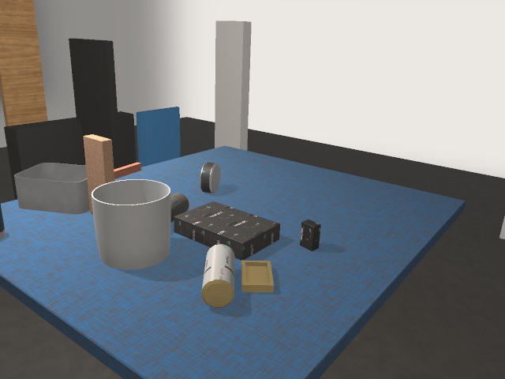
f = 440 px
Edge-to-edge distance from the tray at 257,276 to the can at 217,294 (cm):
1.5
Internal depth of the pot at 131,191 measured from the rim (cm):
12.7
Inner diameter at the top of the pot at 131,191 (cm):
14.2
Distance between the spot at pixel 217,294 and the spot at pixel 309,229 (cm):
28.4
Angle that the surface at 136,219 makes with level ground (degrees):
89
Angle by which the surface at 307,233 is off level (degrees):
90
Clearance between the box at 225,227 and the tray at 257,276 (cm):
2.4
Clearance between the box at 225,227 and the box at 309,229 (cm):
4.9
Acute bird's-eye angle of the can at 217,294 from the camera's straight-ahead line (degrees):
3
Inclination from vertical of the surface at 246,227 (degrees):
90
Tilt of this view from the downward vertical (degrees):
71
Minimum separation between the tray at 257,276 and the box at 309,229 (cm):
11.6
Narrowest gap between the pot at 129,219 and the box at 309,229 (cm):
27.2
